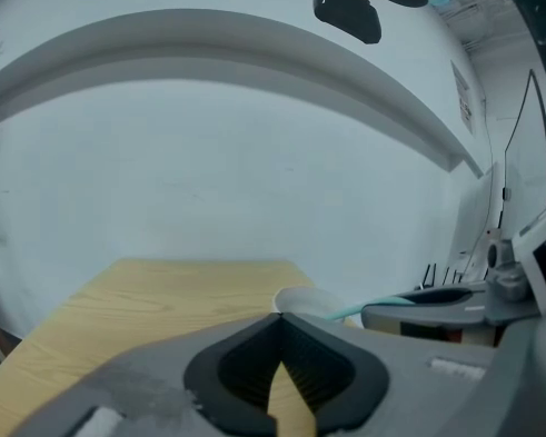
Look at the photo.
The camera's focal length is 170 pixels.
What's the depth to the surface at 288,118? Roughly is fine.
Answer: 51 cm
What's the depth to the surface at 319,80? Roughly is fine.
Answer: 52 cm
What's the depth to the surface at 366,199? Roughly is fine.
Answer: 66 cm
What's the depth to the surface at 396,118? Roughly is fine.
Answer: 65 cm
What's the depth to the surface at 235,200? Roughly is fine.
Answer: 51 cm
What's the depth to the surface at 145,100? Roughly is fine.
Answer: 38 cm
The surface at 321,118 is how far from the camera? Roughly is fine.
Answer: 55 cm
